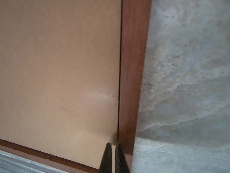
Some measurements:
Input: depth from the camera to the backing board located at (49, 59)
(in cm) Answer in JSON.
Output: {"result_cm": 8.4}
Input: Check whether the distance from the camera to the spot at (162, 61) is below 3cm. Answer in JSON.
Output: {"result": false}
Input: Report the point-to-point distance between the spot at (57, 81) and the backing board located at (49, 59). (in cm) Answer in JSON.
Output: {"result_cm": 1.8}
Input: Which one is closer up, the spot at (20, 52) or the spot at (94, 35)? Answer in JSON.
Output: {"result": "spot at (94, 35)"}
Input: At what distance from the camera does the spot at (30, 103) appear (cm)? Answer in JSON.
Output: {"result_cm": 11.1}
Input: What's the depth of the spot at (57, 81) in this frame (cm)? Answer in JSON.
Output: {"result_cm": 9.0}
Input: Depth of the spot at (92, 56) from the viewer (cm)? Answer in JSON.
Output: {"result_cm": 7.4}
